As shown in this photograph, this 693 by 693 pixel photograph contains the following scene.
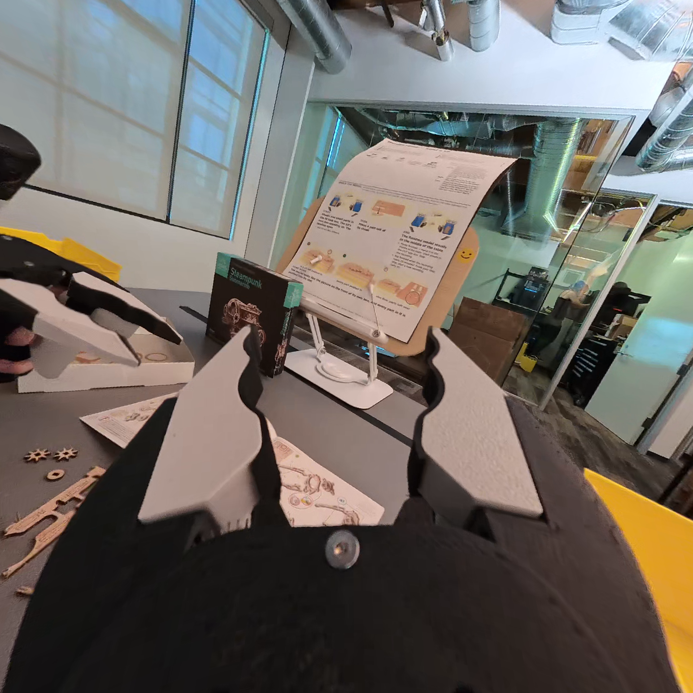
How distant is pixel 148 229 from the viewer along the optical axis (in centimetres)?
268.7

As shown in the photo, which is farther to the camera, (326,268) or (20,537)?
(326,268)

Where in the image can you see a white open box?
[108, 367]

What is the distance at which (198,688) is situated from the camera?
37 mm

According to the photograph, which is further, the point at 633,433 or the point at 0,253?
the point at 633,433

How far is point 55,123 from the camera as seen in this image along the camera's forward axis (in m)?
2.026

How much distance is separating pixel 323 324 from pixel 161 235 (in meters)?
2.115

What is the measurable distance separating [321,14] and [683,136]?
2959 millimetres

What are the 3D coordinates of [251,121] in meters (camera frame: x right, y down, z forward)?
(-1.019, -2.407, 3.115)

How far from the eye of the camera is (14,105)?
1.859 meters

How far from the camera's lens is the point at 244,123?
10.170ft

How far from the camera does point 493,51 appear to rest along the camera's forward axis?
2.274 meters

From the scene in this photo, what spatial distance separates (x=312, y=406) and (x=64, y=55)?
10.248ft

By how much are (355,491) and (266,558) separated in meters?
0.301

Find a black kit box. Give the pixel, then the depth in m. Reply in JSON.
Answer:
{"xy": [255, 311], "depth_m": 0.505}

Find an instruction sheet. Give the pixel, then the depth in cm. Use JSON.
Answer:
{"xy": [378, 243], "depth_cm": 50.5}

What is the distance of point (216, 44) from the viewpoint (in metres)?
2.627

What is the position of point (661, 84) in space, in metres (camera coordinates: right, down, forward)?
(2.013, -1.672, 1.857)

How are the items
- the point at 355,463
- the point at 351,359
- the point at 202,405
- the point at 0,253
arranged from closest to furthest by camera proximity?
the point at 202,405 < the point at 0,253 < the point at 355,463 < the point at 351,359

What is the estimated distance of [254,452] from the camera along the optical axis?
0.071 meters
